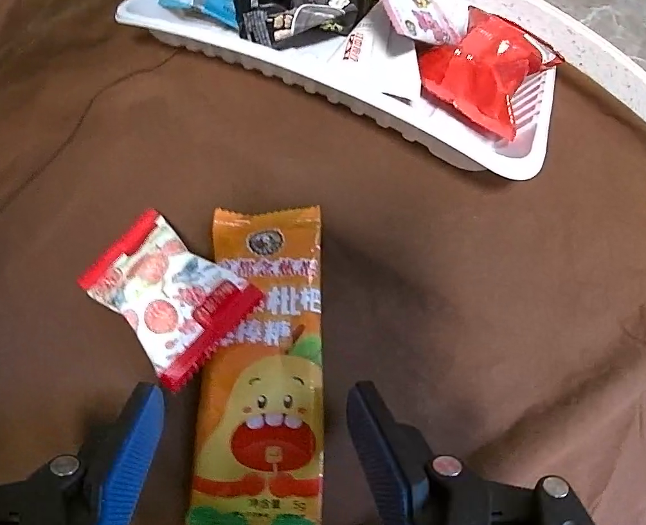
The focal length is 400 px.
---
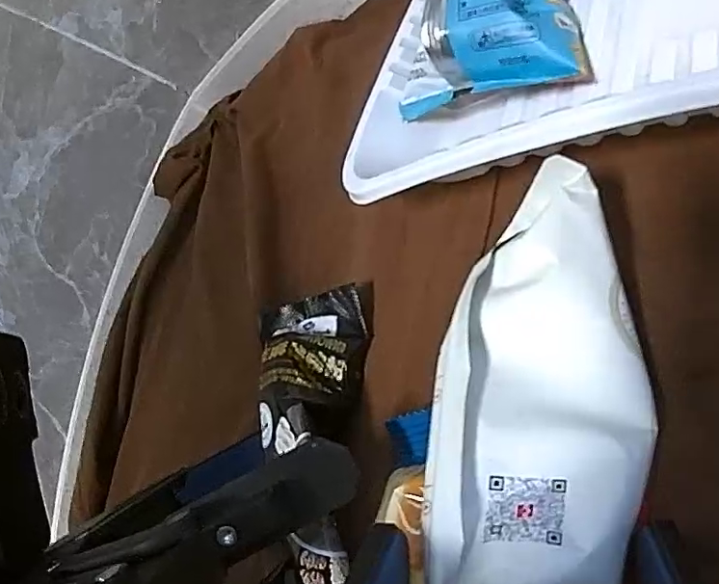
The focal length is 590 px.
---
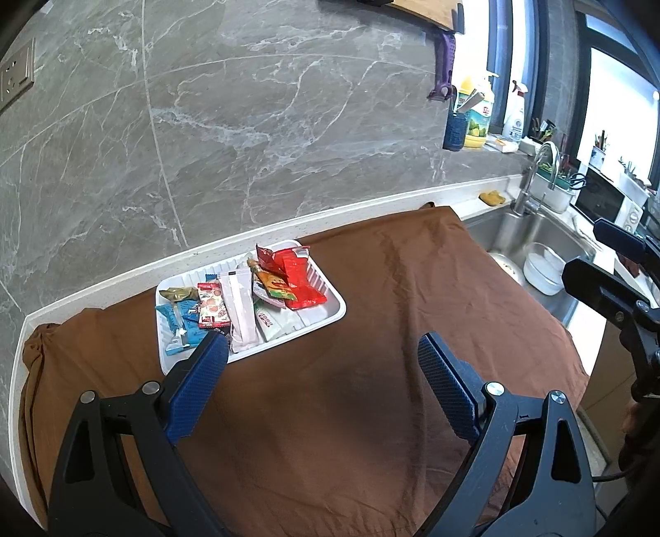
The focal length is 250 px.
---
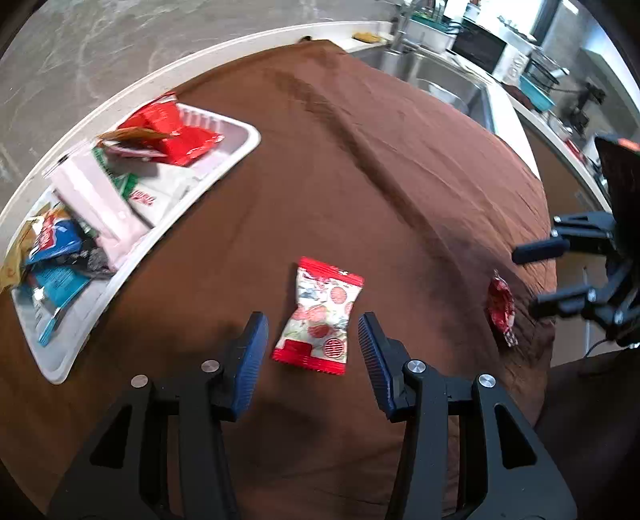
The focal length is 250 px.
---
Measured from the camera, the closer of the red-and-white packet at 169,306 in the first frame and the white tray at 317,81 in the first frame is the red-and-white packet.
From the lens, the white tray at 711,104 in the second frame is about 11.1 centimetres away.
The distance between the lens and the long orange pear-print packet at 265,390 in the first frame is 13.2 centimetres.
